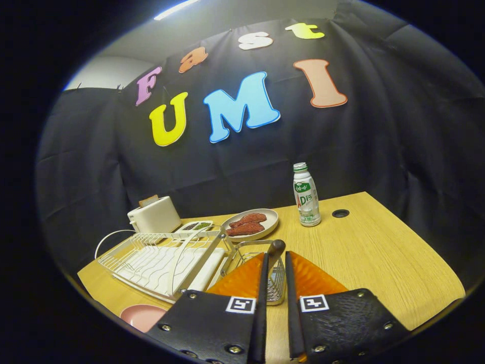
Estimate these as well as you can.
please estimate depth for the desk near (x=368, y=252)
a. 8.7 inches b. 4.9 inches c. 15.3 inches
a
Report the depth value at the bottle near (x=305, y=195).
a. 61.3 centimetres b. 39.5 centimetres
b
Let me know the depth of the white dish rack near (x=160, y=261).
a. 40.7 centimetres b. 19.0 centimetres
a
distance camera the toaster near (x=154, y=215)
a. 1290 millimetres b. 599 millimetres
b
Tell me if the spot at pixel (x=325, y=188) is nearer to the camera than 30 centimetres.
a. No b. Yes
a
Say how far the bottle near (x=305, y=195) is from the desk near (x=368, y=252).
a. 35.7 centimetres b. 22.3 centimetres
b
